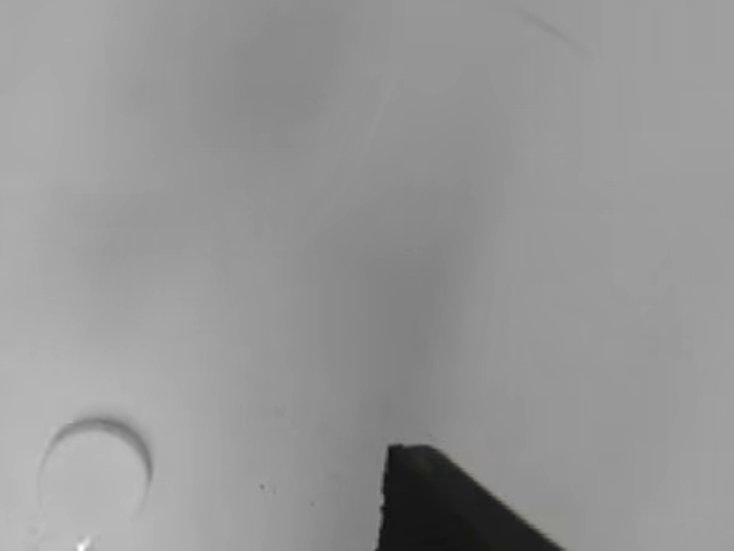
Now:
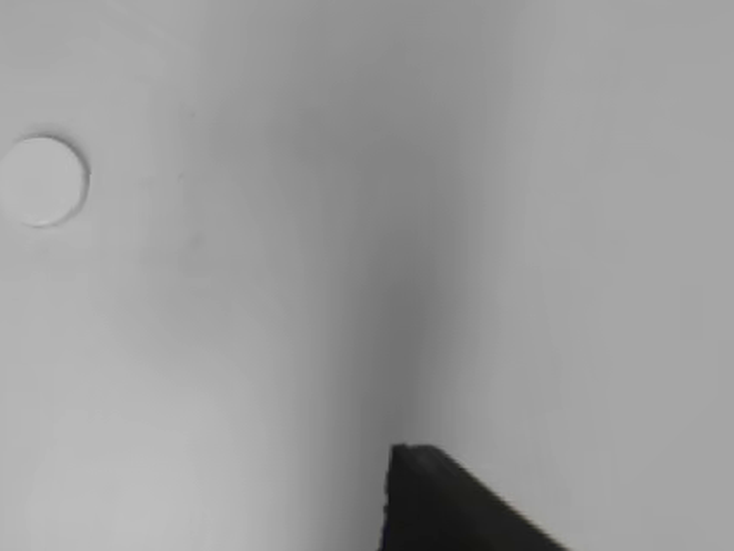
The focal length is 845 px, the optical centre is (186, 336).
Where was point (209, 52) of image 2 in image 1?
[322, 343]
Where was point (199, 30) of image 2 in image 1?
[313, 315]
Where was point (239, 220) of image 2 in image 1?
[330, 547]
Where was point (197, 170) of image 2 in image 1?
[288, 481]
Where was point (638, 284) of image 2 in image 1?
out of view
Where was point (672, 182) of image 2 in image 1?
out of view
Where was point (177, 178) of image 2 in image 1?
[261, 488]
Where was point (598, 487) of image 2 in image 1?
out of view
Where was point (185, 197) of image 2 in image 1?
[268, 512]
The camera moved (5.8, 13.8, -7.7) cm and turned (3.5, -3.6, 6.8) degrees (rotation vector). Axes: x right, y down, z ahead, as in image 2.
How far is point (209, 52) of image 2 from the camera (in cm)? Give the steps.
In image 1: (322, 343)
Lens distortion: small
Corrected for the turn = (322, 343) rotated by (-3.5, 3.6, -6.8) degrees = (380, 375)
Parallax in y = 375 - 52 = 323 px
Pixels from centre = 375 - 336 = 39 px
Depth = (focal length · move down - pixels from centre · move ahead) / parallax = (845 · 13.8 - 39 · (-7.7)) / 323 = (11661 - (-300.3)) / 323 = 11961.3 / 323 = 37.0 cm
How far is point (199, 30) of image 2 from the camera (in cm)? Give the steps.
In image 1: (313, 315)
Lens distortion: small
Corrected for the turn = (313, 315) rotated by (-3.5, 3.6, -6.8) degrees = (367, 348)
Parallax in y = 348 - 30 = 318 px
Pixels from centre = 348 - 336 = 12 px
Depth = (focal length · move down - pixels from centre · move ahead) / parallax = (845 · 13.8 - 12 · (-7.7)) / 318 = (11661 - (-92.4)) / 318 = 11753.4 / 318 = 37.0 cm
